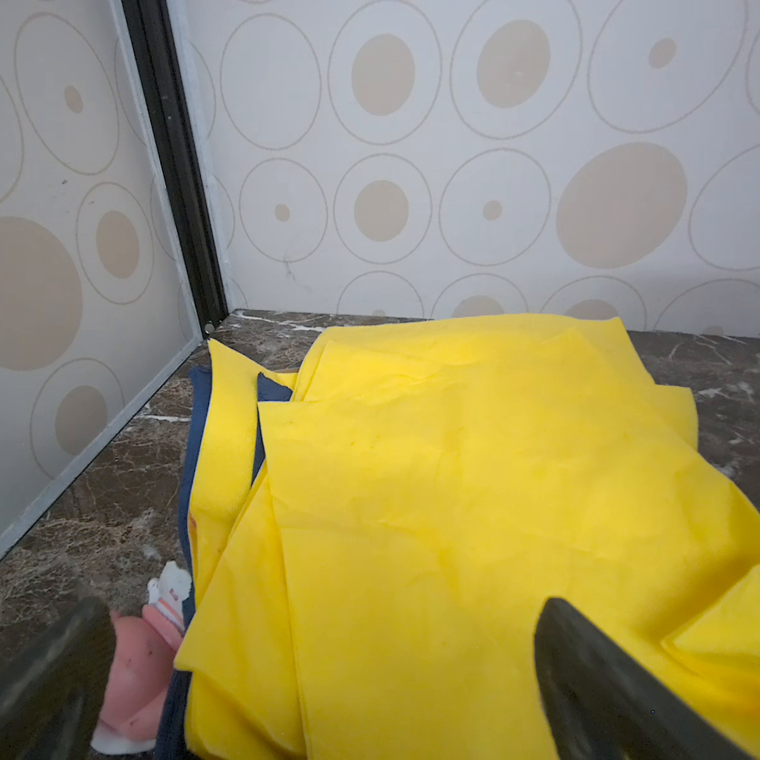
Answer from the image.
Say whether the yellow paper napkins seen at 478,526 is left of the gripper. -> No.
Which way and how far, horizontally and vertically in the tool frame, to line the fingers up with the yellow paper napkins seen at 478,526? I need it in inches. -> 2.7 in right, 1.9 in down.
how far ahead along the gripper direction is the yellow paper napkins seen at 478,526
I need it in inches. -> 3.0 in.
